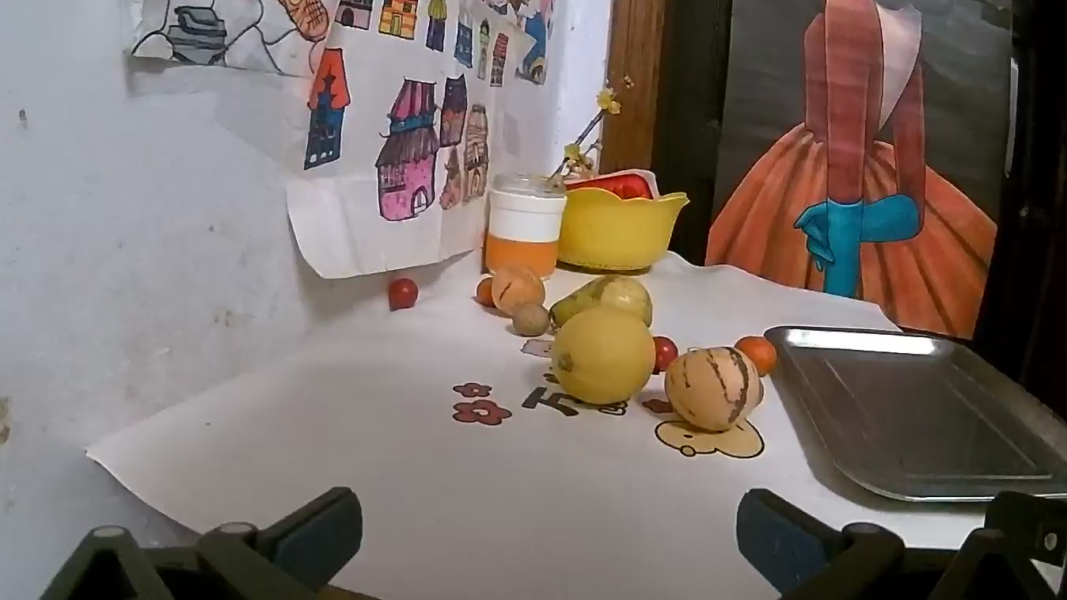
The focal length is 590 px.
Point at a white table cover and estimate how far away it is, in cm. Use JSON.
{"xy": [402, 499], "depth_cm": 22.3}
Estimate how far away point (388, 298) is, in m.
0.461
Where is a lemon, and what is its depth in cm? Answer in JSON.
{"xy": [601, 355], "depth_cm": 31.2}
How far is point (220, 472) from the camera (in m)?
0.214
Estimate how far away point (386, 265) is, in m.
0.425
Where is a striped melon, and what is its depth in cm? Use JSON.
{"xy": [715, 390], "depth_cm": 29.3}
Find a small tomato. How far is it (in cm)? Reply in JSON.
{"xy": [402, 294], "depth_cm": 46.1}
